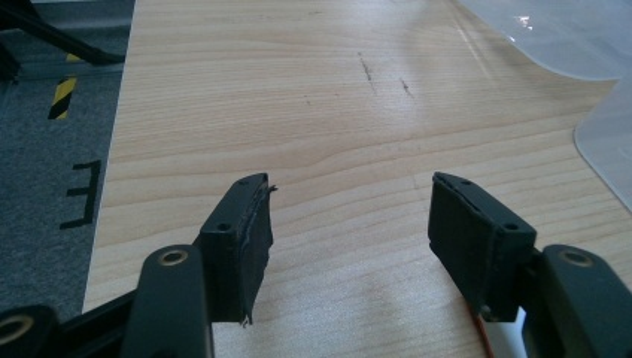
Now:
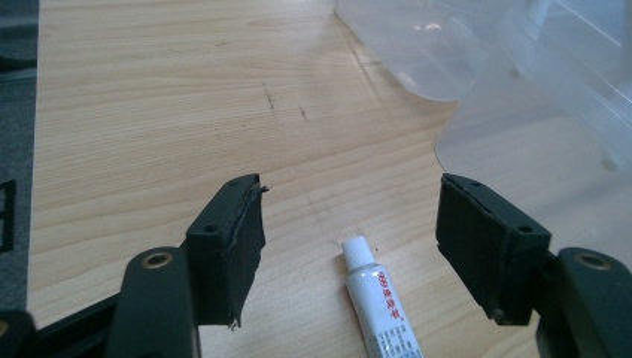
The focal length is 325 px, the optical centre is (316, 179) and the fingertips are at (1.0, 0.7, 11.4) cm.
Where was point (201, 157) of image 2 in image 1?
[288, 123]
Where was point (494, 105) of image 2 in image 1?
out of view
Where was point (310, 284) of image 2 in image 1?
[418, 287]
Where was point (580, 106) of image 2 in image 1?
out of view
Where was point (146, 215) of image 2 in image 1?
[224, 180]
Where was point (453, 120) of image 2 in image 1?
[599, 108]
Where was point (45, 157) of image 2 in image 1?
[126, 110]
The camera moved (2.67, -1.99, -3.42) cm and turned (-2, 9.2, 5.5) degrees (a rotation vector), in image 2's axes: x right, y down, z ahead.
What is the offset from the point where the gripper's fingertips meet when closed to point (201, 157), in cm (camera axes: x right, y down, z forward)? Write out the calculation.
Same point in image 1: (288, 123)
Lens distortion: small
With the camera's turn undone = (288, 123) rotated by (2, -9.2, -5.5) degrees = (228, 115)
Disparity in y = 115 − 157 = -42 px
Pixels from centre = 115 − 179 = -64 px
Depth = (focal length × move down − pixels from centre × move ahead) / disparity = (325 × (-1.99) − (-64) × (-3.42)) / (-42) = (-646.75 − 218.88) / (-42) = -865.63 / (-42) = 20.6 cm
Right of the camera = (x − centre x) × depth / focal length = (201 − 316) × 20.6 / 325 = -7.3 cm
Down from the camera = (y − centre y) × depth / focal length = (157 − 179) × 20.6 / 325 = -1.4 cm
Offset = (right, down, depth) − fingertips = (-7.3, -1.4, 20.6) − (1.0, 0.7, 11.4) = (-8.3, -2.1, 9.2) cm
Between the fingers? no
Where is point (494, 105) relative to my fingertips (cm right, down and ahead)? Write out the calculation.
Same point in image 1: out of view, so can't triangulate
Depth ≈ 19.4 cm
Right of the camera = (x − centre x) × depth / focal length = (494 − 316) × 19.4 / 325 = 10.6 cm
Down from the camera = (y − centre y) × depth / focal length = (105 − 179) × 19.4 / 325 = -4.4 cm
Offset = (right, down, depth) − fingertips = (10.6, -4.4, 19.4) − (1.0, 0.7, 11.4) = (9.6, -5.1, 8.0) cm
Between the fingers? no
